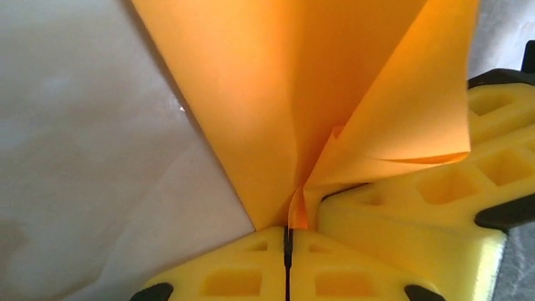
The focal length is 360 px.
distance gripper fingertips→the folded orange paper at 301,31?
5.7 cm
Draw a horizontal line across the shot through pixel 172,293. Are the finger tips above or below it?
above
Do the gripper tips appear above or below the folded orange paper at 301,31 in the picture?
below
